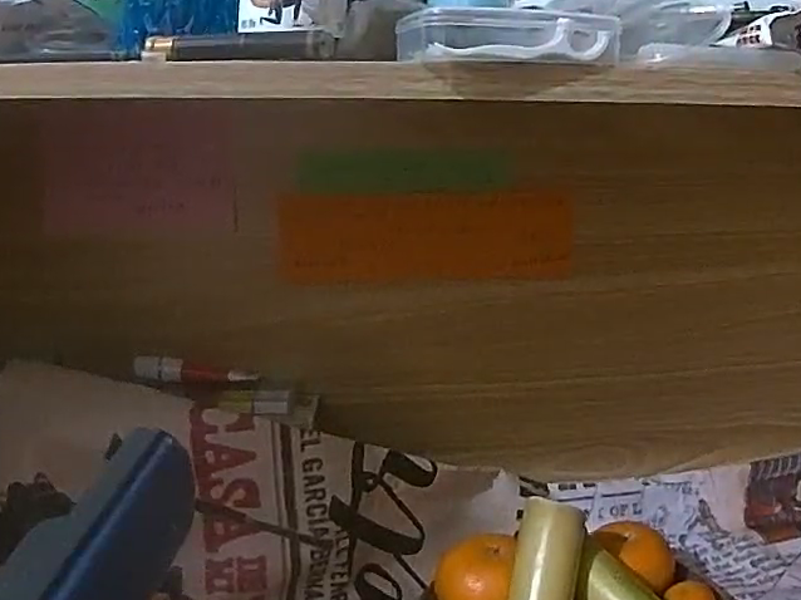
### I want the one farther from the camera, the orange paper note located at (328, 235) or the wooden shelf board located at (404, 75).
The orange paper note is farther.

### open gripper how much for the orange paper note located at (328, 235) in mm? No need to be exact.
It measures about 62 mm.

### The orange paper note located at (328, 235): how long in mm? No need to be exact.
It measures roughly 207 mm.

